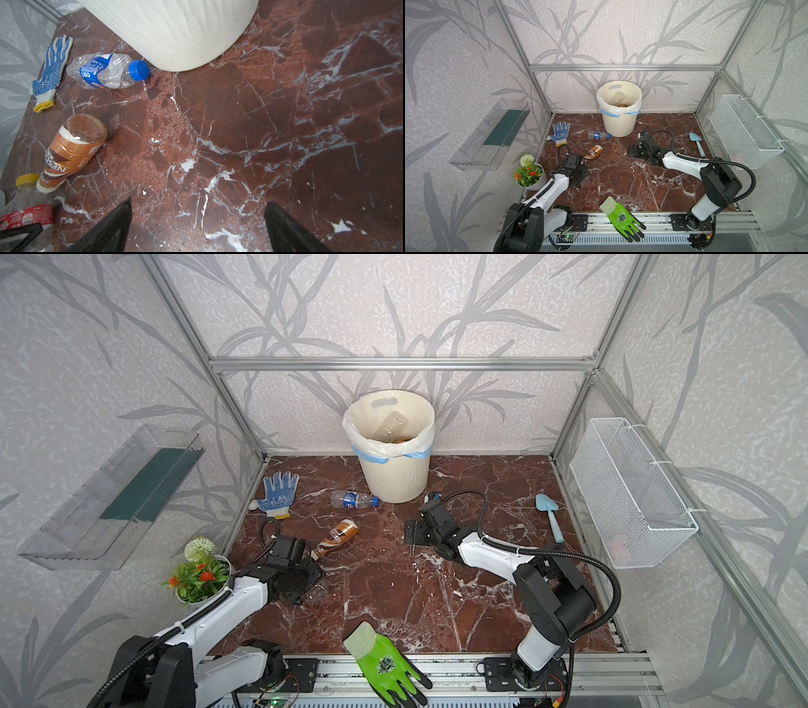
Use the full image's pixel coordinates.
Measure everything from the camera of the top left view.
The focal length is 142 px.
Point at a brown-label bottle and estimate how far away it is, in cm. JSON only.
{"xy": [71, 152], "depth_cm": 21.0}
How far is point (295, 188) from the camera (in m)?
0.142
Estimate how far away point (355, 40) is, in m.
0.150
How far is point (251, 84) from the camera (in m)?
0.181
